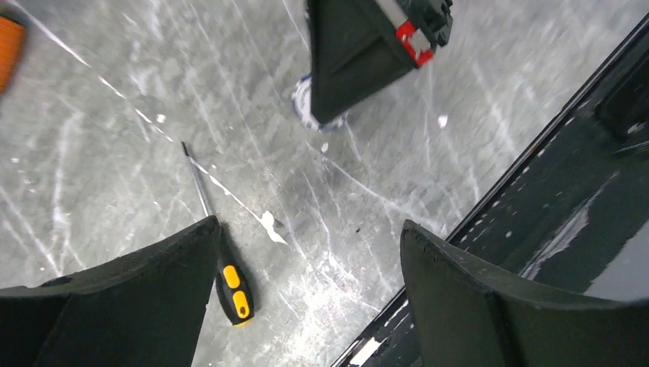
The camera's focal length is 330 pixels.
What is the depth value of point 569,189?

29.3 cm.

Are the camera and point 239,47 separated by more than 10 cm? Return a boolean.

True

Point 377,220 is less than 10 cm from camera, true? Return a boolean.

False

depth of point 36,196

28.0 cm.

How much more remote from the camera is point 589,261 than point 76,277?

21.2 cm.

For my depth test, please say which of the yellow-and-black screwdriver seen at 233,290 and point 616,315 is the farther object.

The yellow-and-black screwdriver seen at 233,290.

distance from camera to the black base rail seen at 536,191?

29.3 cm.

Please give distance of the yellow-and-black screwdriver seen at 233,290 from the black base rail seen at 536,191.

27.5 cm.

